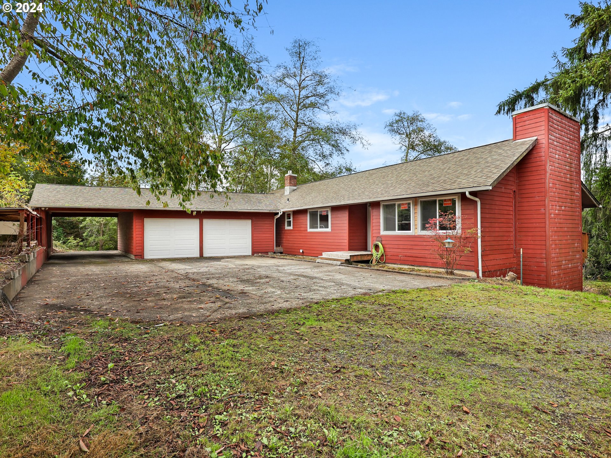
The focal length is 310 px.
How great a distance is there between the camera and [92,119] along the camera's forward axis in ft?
14.3

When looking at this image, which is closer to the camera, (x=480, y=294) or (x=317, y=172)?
(x=480, y=294)

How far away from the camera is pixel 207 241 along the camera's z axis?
17.2 m

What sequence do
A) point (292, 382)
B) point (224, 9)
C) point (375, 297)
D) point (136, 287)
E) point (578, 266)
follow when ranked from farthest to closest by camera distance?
point (578, 266) → point (136, 287) → point (375, 297) → point (224, 9) → point (292, 382)

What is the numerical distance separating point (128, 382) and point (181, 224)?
14.5m

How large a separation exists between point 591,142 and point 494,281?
11156mm

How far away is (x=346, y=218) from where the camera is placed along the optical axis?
560 inches

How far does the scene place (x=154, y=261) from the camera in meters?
14.9

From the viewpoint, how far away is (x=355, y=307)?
566cm

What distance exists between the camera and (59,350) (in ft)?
11.7

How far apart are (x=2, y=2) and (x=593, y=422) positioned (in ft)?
23.8

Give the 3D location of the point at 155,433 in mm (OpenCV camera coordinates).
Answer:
(-1038, 1422, 2182)

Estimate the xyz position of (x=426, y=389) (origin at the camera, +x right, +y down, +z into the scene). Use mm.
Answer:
(1071, 1421, 2789)

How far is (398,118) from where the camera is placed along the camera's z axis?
30.2 meters

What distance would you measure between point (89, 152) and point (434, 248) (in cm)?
984

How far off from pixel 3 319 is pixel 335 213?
12035 mm

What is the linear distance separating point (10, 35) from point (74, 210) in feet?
47.6

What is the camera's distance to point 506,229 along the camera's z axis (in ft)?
33.9

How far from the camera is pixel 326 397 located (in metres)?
2.66

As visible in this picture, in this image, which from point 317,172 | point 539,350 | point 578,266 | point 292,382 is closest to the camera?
point 292,382

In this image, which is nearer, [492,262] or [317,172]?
[492,262]

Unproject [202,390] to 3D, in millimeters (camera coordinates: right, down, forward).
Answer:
(-900, 1404, 2740)

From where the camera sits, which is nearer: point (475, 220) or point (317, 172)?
point (475, 220)
